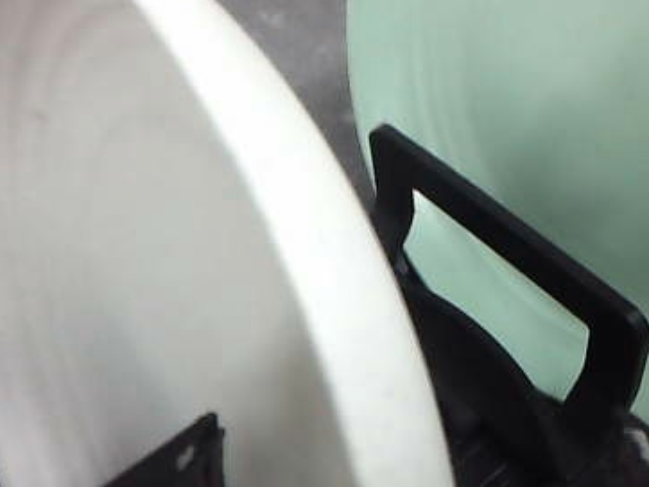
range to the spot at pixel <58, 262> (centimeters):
23.5
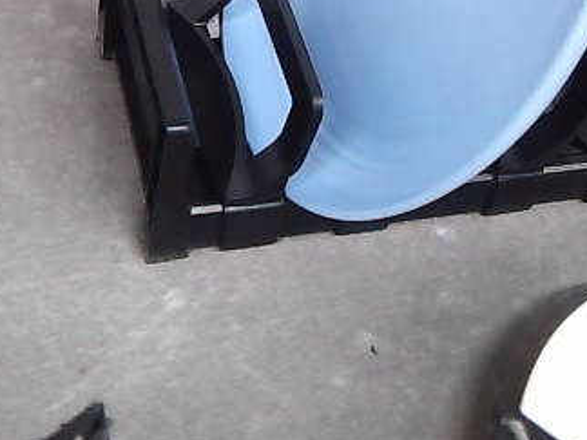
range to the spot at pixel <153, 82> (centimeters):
27.0
